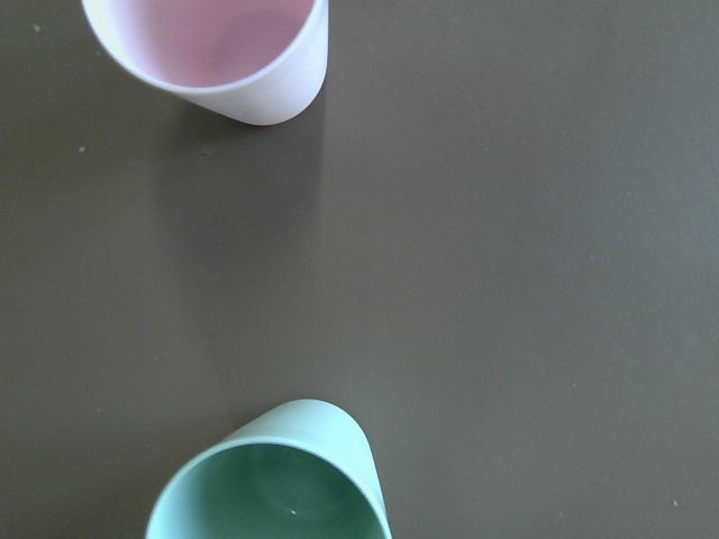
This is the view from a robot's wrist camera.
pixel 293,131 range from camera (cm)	23.5
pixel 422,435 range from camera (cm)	23.4
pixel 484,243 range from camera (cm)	23.1
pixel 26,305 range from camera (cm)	24.3
